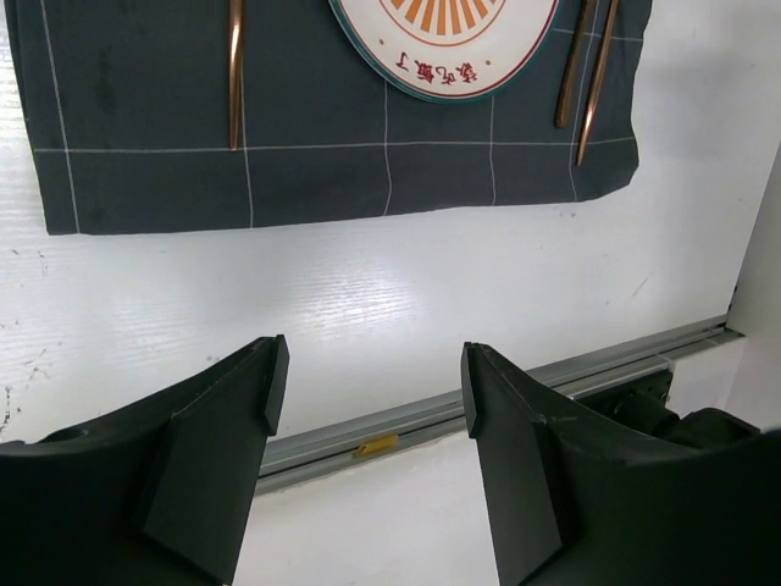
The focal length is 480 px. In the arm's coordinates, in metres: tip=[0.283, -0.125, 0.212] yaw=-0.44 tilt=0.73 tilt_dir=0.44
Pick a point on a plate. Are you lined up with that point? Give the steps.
Plate: pixel (441, 49)
Where the gripper would land if lowered straight down: (230, 233)
Gap right in the picture ≈ 0.154 m
Gap up in the picture ≈ 0.118 m
Picture right, in the arm's axes = (cos(yaw), sin(yaw)) = (cos(-0.44), sin(-0.44)) = (0.905, -0.426)
Picture up, in the arm's axes = (-sin(yaw), cos(yaw)) = (0.426, 0.905)
Move = gap right × picture right + gap up × picture up = 0.154 × (0.905, -0.426) + 0.118 × (0.426, 0.905) = (0.190, 0.041) m
New position = tip + move = (0.283, -0.125) + (0.190, 0.041) = (0.473, -0.084) m
Distance to move = √(0.190² + 0.041²) = 0.194 m
Lined up (within 0.02 m)? 0.194 ≥ 0.02, so no
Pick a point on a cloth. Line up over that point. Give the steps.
Cloth: pixel (123, 78)
Where the gripper would land if lowered straight down: (230, 233)
Gap right in the picture ≈ -0.048 m
Gap up in the picture ≈ 0.091 m
Picture right, in the arm's axes = (cos(yaw), sin(yaw)) = (cos(-0.44), sin(-0.44)) = (0.905, -0.426)
Picture up, in the arm's axes = (-sin(yaw), cos(yaw)) = (0.426, 0.905)
Move = gap right × picture right + gap up × picture up = -0.048 × (0.905, -0.426) + 0.091 × (0.426, 0.905) = (-0.005, 0.103) m
New position = tip + move = (0.283, -0.125) + (-0.005, 0.103) = (0.278, -0.022) m
Distance to move = √((-0.005)² + 0.103²) = 0.103 m
Already lined up (within 0.02 m)? 0.103 ≥ 0.02, so no
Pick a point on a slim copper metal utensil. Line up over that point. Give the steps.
Slim copper metal utensil: pixel (601, 67)
Where the gripper would land if lowered straight down: (230, 233)
Gap right in the picture ≈ 0.323 m
Gap up in the picture ≈ 0.116 m
Picture right, in the arm's axes = (cos(yaw), sin(yaw)) = (cos(-0.44), sin(-0.44)) = (0.905, -0.426)
Picture up, in the arm's axes = (-sin(yaw), cos(yaw)) = (0.426, 0.905)
Move = gap right × picture right + gap up × picture up = 0.323 × (0.905, -0.426) + 0.116 × (0.426, 0.905) = (0.342, -0.033) m
New position = tip + move = (0.283, -0.125) + (0.342, -0.033) = (0.625, -0.158) m
Distance to move = √(0.342² + (-0.033)²) = 0.344 m
Already lined up (within 0.02 m)? 0.344 ≥ 0.02, so no
